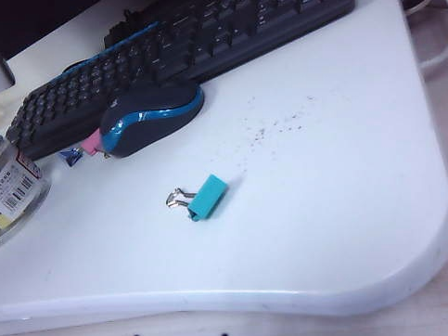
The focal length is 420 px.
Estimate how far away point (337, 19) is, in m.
0.334
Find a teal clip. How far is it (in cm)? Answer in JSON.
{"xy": [204, 200], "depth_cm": 24.2}
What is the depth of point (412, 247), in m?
0.170
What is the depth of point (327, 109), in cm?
26.1
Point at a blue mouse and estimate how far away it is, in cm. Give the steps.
Pixel: (142, 114)
Edge pixels: (100, 134), (198, 85)
Span in pixels = √((198 - 100)² + (134 - 85)²) = 110 px
Physical span ≈ 9.2 cm
Distance from the camera = focal length · physical span / span in pixels = 420 · 9.2 / 110 = 35.1 cm
